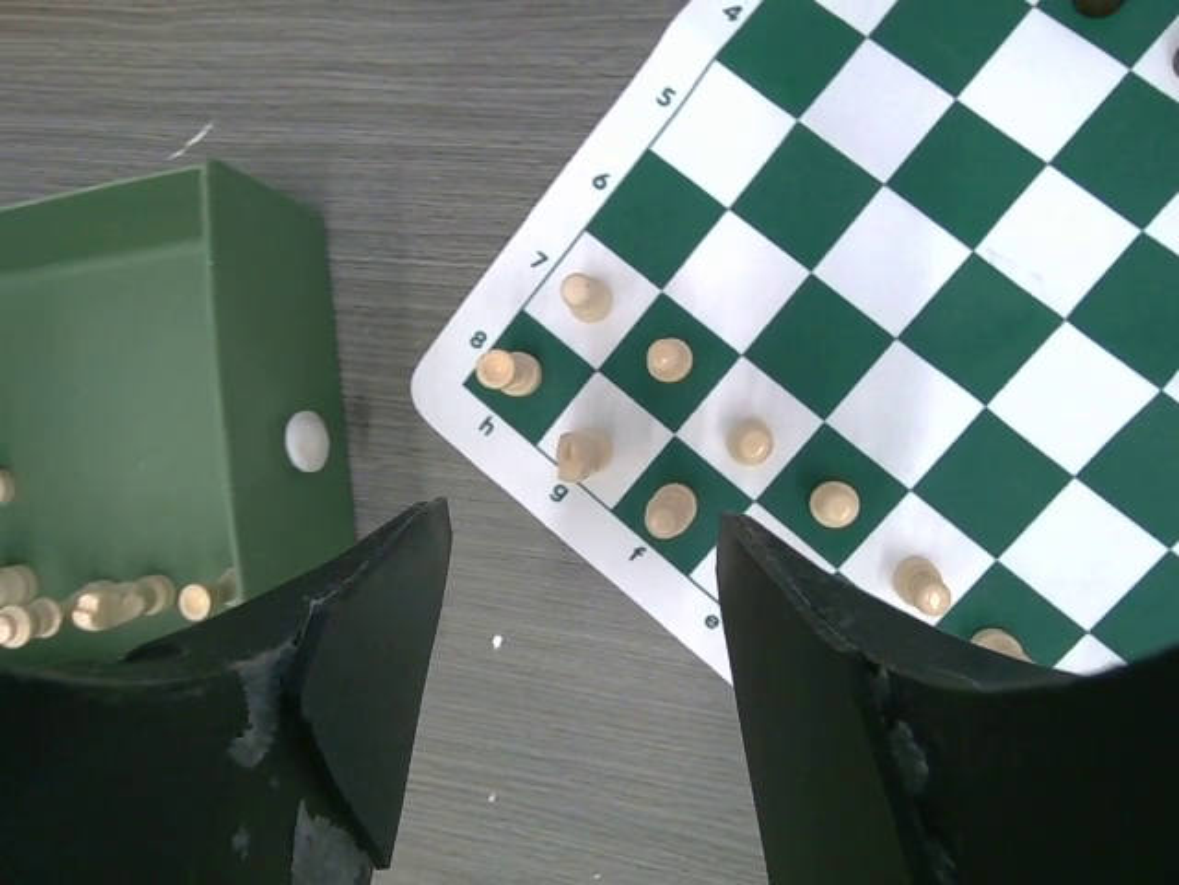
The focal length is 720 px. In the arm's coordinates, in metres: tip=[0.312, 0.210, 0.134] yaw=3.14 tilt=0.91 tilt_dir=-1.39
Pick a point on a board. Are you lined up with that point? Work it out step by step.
Board: pixel (894, 212)
Going straight down, the gripper lands at: (649, 497)
Error right in the picture ≈ 0.082 m
Error up in the picture ≈ 0.097 m
Picture right, in the arm's axes = (cos(yaw), sin(yaw)) = (cos(3.14), sin(3.14)) = (-1.000, 0.002)
Picture up, in the arm's axes = (-sin(yaw), cos(yaw)) = (-0.002, -1.000)
Move = error right × picture right + error up × picture up = 0.082 × (-1.000, 0.002) + 0.097 × (-0.002, -1.000) = (-0.082, -0.097) m
Goal = tip + move = (0.312, 0.210) + (-0.082, -0.097) = (0.230, 0.113) m
Length of the move = √((-0.082)² + (-0.097)²) = 0.127 m
Lined up (within 0.02 m)? 0.127 ≥ 0.02, so no
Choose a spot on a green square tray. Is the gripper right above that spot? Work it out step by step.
Green square tray: pixel (170, 323)
Going straight down, the gripper lands at: (649, 497)
Error right in the picture ≈ -0.201 m
Error up in the picture ≈ 0.068 m
Picture right, in the arm's axes = (cos(yaw), sin(yaw)) = (cos(3.14), sin(3.14)) = (-1.000, 0.002)
Picture up, in the arm's axes = (-sin(yaw), cos(yaw)) = (-0.002, -1.000)
Move = error right × picture right + error up × picture up = -0.201 × (-1.000, 0.002) + 0.068 × (-0.002, -1.000) = (0.201, -0.068) m
Goal = tip + move = (0.312, 0.210) + (0.201, -0.068) = (0.513, 0.142) m
Length of the move = √(0.201² + (-0.068)²) = 0.212 m
Lined up (within 0.02 m)? 0.212 ≥ 0.02, so no
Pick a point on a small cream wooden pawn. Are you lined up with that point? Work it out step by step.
Small cream wooden pawn: pixel (509, 373)
Going straight down, the gripper lands at: (649, 497)
Error right in the picture ≈ -0.044 m
Error up in the picture ≈ 0.042 m
Picture right, in the arm's axes = (cos(yaw), sin(yaw)) = (cos(3.14), sin(3.14)) = (-1.000, 0.002)
Picture up, in the arm's axes = (-sin(yaw), cos(yaw)) = (-0.002, -1.000)
Move = error right × picture right + error up × picture up = -0.044 × (-1.000, 0.002) + 0.042 × (-0.002, -1.000) = (0.044, -0.042) m
Goal = tip + move = (0.312, 0.210) + (0.044, -0.042) = (0.356, 0.168) m
Length of the move = √(0.044² + (-0.042)²) = 0.061 m
Lined up (within 0.02 m)? 0.061 ≥ 0.02, so no
